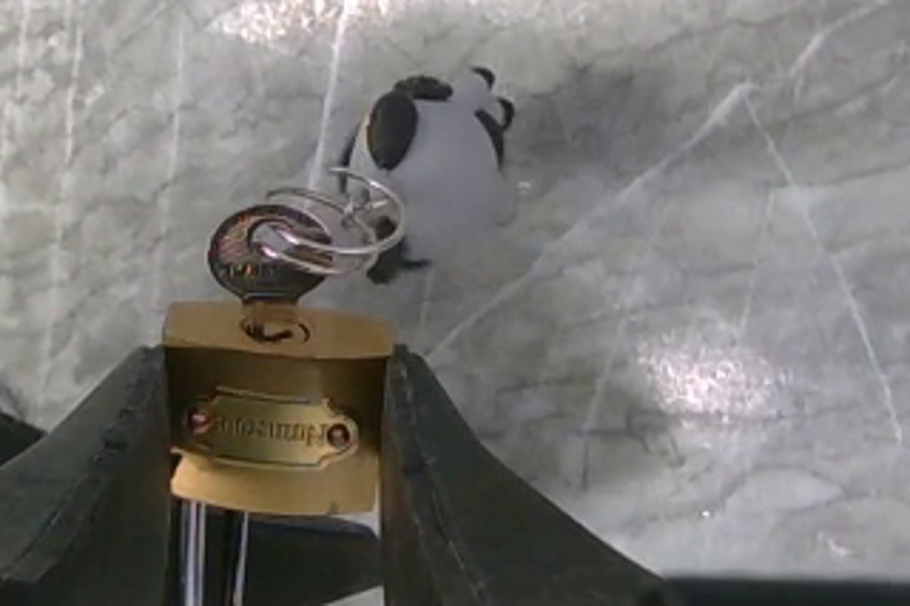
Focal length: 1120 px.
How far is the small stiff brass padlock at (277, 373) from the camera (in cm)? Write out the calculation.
True size ≈ 4.1 cm
Endpoints: (277, 206), (277, 513)
Size in the image = 513 − 206 = 307 px
Depth = focal length × true size ÷ size in the image = 1120 × 4.1 ÷ 307 = 15.0 cm
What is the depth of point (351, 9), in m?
0.24
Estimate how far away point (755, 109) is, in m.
0.20
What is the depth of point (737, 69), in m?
0.20
